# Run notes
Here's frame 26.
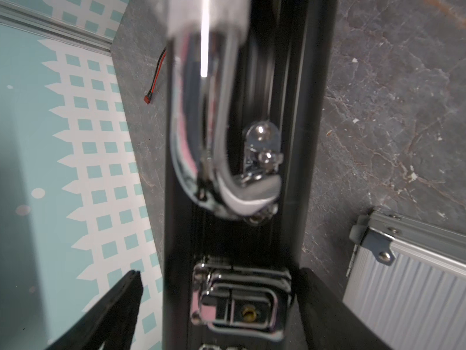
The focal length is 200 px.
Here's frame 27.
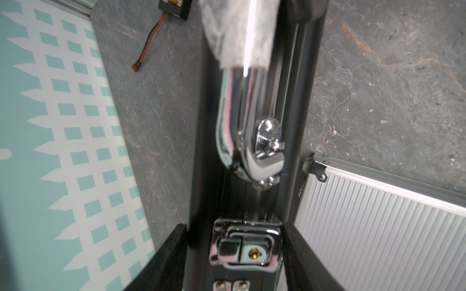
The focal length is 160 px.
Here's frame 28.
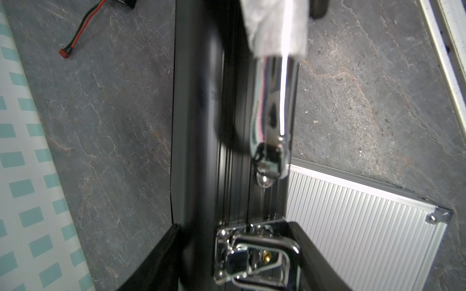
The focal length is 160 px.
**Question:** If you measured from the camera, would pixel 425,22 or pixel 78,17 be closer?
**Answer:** pixel 425,22

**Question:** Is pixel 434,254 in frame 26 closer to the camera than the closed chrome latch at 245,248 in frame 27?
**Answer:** nope

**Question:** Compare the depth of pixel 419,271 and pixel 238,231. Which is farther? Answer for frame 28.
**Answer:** pixel 419,271

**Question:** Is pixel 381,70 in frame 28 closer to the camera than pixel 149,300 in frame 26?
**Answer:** yep

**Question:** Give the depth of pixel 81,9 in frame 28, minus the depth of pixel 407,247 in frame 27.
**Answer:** 16.4 centimeters

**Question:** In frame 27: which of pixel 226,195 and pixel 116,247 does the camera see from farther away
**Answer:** pixel 116,247

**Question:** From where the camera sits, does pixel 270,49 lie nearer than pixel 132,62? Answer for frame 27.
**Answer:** yep

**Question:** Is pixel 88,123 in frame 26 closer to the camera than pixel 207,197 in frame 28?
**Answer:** nope

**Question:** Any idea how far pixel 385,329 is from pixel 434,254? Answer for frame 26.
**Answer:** approximately 6.3 centimeters

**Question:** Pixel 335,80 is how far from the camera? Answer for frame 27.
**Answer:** approximately 22.6 centimeters

